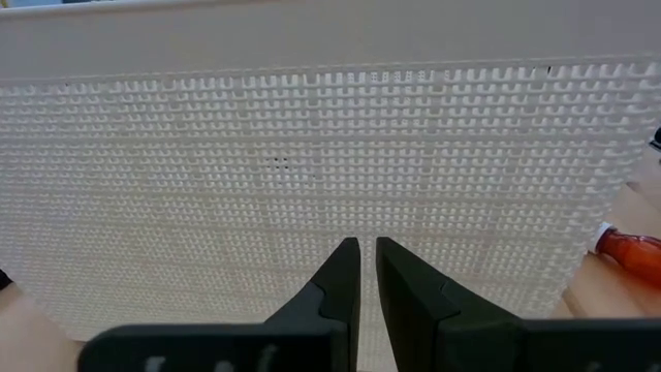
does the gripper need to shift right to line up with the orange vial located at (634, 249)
Yes.
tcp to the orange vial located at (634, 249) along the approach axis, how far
0.15m.
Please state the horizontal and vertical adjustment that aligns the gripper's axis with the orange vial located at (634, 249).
0.25m right / 0.09m down.
